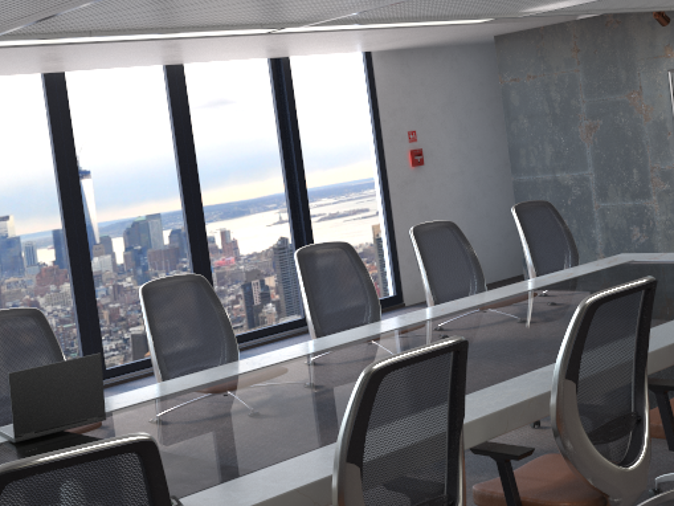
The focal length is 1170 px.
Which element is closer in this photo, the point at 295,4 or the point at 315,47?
the point at 295,4

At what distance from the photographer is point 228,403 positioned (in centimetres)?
478

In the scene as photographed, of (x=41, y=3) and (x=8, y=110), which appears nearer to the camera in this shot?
(x=41, y=3)

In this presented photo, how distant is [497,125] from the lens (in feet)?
41.7

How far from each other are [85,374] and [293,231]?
6.34 meters

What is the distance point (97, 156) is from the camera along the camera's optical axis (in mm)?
9598

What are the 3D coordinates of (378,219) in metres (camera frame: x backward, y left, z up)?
(-11.56, -0.40, 0.34)

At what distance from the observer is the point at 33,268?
363 inches

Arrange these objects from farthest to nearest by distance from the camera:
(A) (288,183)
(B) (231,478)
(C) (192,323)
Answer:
(A) (288,183) → (C) (192,323) → (B) (231,478)

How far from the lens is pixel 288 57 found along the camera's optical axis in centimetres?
1082

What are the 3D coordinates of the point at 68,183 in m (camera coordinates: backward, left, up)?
(-9.41, 2.15, 0.56)

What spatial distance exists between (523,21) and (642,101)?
127 centimetres

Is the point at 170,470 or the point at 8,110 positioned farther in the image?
the point at 8,110

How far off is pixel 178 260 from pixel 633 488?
6641 millimetres

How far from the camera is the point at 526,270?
1159 cm

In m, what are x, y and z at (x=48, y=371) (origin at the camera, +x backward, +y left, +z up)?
(-4.56, 1.11, -0.45)

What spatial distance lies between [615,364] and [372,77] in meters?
7.80

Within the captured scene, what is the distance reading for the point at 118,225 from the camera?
9.72 m

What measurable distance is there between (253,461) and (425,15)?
2.93 metres

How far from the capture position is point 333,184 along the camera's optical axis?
440 inches

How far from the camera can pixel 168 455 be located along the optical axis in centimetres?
408

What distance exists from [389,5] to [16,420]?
2.42 metres

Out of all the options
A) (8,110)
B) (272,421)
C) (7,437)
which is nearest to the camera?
(272,421)
